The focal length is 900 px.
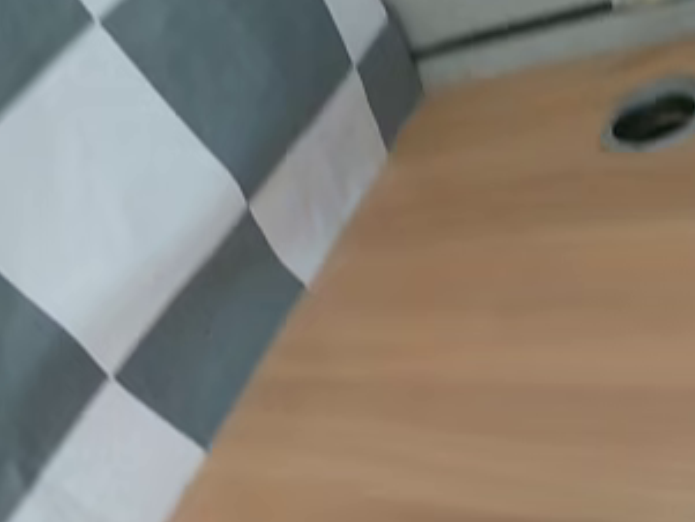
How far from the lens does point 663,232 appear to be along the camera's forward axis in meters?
0.531

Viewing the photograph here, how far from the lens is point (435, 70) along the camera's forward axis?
789 mm

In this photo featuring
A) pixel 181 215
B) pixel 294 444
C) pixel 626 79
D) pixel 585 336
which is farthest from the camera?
pixel 626 79

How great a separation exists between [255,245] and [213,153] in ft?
0.232

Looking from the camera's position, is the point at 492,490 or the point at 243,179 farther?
the point at 243,179

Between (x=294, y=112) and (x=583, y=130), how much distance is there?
202 millimetres

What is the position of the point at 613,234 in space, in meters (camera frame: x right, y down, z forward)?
(0.158, -0.015, 0.550)

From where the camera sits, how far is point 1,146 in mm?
512

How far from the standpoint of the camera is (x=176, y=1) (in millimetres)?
593

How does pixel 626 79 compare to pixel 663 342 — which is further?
pixel 626 79

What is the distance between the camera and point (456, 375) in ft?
1.715

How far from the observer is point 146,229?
57.1 centimetres

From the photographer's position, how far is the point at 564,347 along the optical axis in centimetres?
49.8

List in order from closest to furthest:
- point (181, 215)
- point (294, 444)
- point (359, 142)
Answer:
point (294, 444), point (181, 215), point (359, 142)

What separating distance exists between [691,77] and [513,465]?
32.4 cm

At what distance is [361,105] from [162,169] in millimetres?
200

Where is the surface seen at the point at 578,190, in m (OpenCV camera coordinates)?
(0.149, -0.044, 0.598)

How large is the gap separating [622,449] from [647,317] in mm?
87

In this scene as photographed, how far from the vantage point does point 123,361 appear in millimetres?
555

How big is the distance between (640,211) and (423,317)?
14.5 centimetres

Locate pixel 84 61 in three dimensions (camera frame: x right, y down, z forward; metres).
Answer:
(-0.159, -0.119, 0.550)

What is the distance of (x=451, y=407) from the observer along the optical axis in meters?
0.505

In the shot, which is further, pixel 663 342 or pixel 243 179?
pixel 243 179
